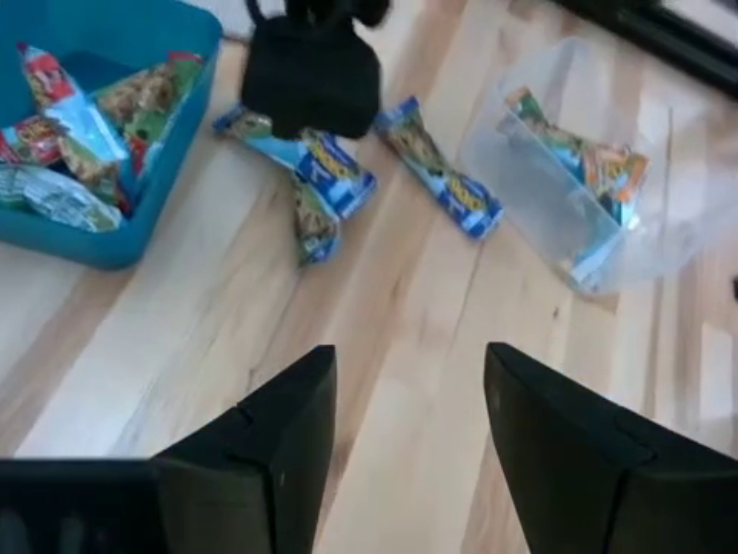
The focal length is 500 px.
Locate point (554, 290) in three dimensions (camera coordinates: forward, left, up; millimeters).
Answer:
(415, -155, -11)

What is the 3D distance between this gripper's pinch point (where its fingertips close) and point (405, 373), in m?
0.245

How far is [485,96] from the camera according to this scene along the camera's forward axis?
487 millimetres

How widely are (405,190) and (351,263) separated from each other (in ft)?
0.283

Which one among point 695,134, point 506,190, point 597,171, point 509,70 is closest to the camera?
point 597,171

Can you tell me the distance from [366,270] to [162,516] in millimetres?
339

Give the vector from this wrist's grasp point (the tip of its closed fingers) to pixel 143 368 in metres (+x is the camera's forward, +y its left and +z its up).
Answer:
(0.194, 0.148, -0.036)

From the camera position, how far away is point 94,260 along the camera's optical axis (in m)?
0.304

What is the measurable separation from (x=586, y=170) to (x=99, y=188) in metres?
0.361

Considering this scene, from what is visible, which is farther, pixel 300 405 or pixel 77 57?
pixel 77 57

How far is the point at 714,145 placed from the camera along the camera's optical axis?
563 mm

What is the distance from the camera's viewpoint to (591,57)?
56.3 cm

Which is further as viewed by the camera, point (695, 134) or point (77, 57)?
point (695, 134)

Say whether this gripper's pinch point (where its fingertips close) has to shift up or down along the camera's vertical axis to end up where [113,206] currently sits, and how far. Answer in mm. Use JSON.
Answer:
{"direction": "up", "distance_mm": 64}

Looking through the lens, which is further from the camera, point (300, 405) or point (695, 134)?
point (695, 134)

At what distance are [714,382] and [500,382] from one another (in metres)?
0.432

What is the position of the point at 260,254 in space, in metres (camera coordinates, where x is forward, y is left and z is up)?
(0.354, 0.077, 0.016)

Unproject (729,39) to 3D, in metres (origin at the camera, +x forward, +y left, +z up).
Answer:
(0.662, -0.483, 0.318)

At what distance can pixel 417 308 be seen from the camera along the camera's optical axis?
1.220ft

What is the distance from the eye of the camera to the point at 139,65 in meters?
0.382

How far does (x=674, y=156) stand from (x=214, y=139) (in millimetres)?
474

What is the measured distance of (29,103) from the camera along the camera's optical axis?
0.341 m

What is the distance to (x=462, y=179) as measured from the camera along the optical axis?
15.97 inches

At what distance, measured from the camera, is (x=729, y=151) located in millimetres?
566

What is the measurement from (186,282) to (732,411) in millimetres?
451

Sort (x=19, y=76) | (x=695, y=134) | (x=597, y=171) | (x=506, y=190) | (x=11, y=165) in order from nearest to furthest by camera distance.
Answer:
(x=11, y=165) < (x=19, y=76) < (x=597, y=171) < (x=506, y=190) < (x=695, y=134)

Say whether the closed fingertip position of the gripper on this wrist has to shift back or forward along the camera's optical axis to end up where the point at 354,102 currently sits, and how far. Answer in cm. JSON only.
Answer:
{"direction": "forward", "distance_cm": 10.4}
